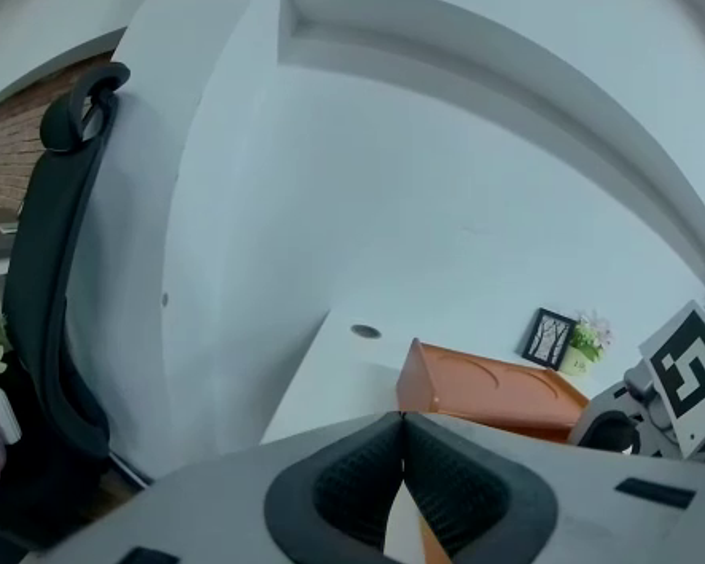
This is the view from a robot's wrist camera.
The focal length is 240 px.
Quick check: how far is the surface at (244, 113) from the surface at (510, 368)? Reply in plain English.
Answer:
From the surface at (244, 113) to the surface at (510, 368) it is 77.1 cm.
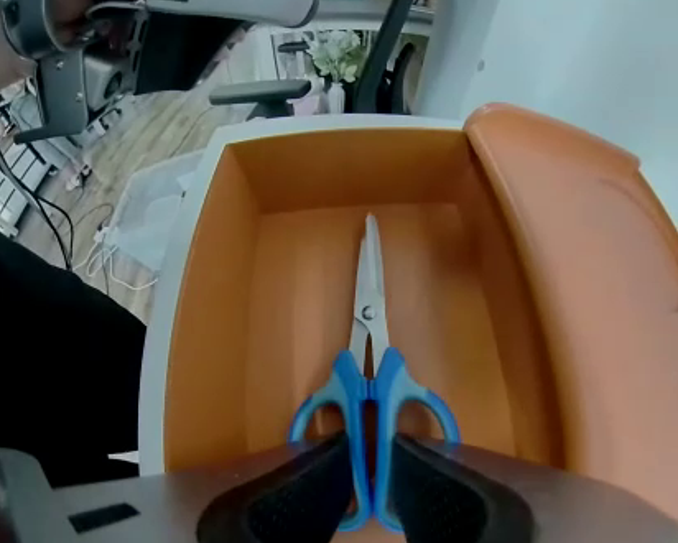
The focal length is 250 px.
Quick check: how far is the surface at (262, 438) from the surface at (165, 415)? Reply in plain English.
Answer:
From the surface at (262, 438) to the surface at (165, 415) it is 5.8 cm.
